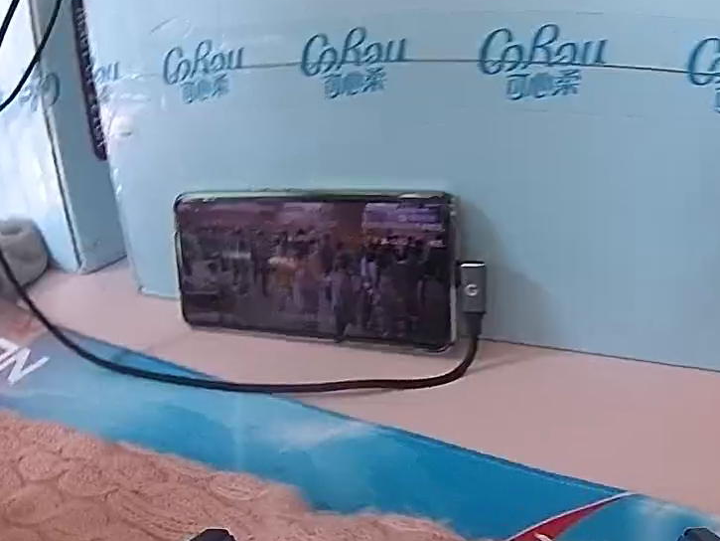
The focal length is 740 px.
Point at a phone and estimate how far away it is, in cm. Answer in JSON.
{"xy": [336, 267], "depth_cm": 35.2}
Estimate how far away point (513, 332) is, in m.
0.355
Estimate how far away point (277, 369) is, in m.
0.353
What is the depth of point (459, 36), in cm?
29.3
